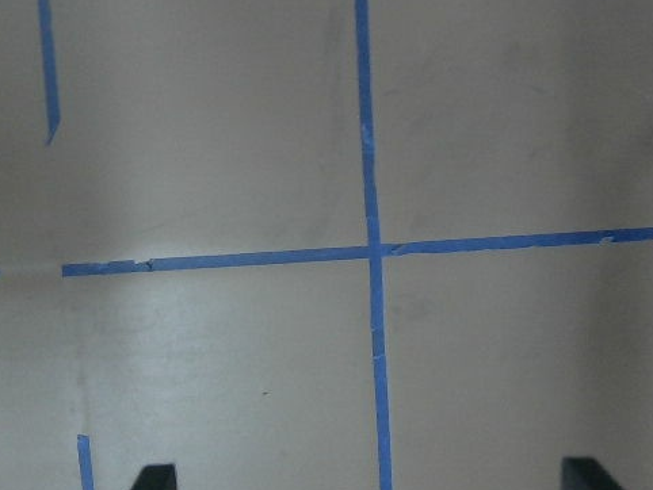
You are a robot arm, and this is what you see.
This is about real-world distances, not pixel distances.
The straight-line distance between point x=598, y=466 and point x=404, y=192 is 35.9 centimeters.
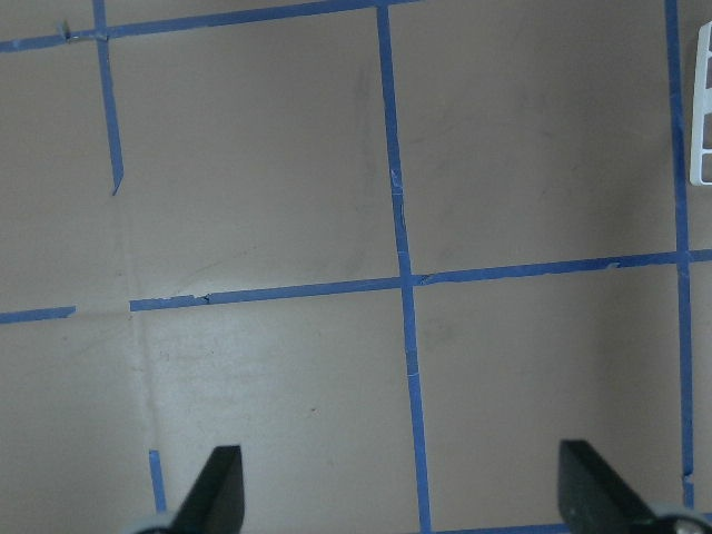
The straight-line distance between point x=169, y=336 and point x=137, y=178 is 14.4 centimeters.
